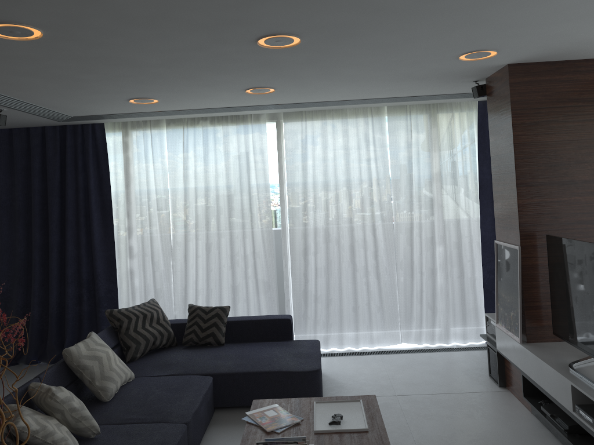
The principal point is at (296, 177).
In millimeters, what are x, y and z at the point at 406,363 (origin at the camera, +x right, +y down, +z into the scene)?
(1044, 1785, 4893)

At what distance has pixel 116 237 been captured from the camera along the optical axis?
5.59 metres

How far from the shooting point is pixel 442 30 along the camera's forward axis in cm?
290

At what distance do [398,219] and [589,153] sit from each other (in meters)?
2.09

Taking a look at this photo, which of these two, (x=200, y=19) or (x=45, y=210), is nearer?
(x=200, y=19)

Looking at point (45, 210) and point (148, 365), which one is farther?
point (45, 210)

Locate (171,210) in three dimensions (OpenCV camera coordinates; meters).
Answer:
(-1.36, 0.36, 5.58)

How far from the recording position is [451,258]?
215 inches

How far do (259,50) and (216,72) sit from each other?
1.95ft

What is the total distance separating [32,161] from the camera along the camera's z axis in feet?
18.2

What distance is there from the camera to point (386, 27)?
110 inches

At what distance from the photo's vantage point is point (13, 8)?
2245mm

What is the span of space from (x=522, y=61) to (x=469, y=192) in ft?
6.52

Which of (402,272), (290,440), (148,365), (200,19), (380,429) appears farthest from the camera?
(402,272)

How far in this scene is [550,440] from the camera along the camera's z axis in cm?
331

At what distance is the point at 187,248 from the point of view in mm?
5518

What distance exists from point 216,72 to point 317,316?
300 cm

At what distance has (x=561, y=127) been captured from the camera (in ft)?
12.3

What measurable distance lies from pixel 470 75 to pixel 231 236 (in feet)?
9.54

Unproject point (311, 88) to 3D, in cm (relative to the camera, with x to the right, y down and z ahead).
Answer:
(12, -74, 429)

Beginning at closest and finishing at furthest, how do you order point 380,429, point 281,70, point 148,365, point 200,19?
point 200,19 < point 380,429 < point 281,70 < point 148,365

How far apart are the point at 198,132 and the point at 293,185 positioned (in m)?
1.21

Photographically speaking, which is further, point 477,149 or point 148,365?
point 477,149
